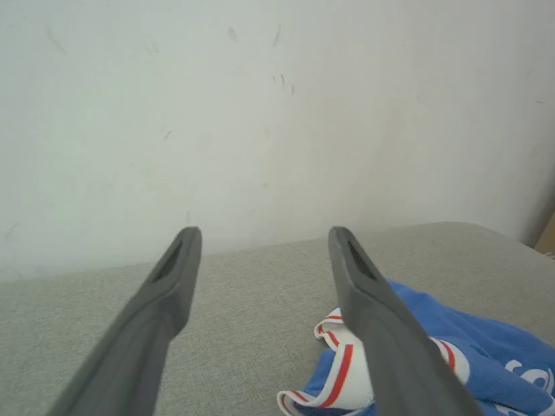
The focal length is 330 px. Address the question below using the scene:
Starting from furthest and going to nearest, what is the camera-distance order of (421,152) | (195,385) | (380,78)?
(421,152) → (380,78) → (195,385)

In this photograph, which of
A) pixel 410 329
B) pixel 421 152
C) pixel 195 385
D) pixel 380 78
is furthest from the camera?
pixel 421 152

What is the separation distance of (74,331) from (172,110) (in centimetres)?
28.5

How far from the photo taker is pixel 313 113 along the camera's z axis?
506mm

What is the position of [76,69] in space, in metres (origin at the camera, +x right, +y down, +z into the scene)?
(-0.229, -0.158, 0.367)

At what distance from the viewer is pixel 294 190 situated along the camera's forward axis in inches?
21.97

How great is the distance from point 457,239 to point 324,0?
16.79 inches

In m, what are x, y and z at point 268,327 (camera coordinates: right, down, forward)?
(-0.008, 0.109, 0.293)

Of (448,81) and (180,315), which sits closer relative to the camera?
(180,315)

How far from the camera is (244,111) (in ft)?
1.519

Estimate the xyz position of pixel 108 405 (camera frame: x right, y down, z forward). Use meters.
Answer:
(-0.029, 0.034, 0.054)

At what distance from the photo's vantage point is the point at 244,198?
52.8 cm

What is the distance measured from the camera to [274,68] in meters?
0.451

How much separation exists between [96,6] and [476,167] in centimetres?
74.6

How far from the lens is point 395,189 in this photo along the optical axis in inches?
25.47

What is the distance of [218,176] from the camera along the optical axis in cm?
49.5

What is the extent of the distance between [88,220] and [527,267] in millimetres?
647

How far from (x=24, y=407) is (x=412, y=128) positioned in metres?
0.629

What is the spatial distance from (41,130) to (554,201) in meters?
1.223

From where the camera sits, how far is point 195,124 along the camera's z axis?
44.7cm

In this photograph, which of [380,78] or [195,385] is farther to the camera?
[380,78]

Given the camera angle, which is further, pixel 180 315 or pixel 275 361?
pixel 275 361

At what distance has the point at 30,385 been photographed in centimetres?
20.8
